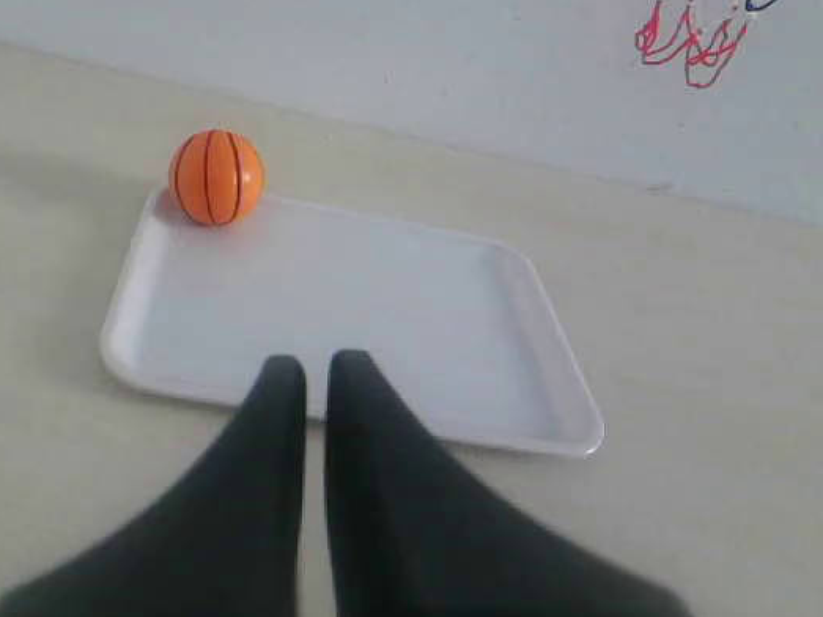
**Question:** Ignore everything else; how wide is the orange ball at (217, 177)? Roughly is fine.
**Answer:** About 60 millimeters.

**Question:** Please estimate how far the white tray at (351, 310) lies from the orange ball at (217, 177). Roughly is fine.
**Answer:** About 115 millimeters.

**Question:** what is distance of the orange ball at (217, 177) to the camera
Roughly is fine.
**Answer:** About 471 millimeters.

**Question:** What's the depth of the white tray at (351, 310) in this frame? Roughly is fine.
**Answer:** About 454 millimeters.

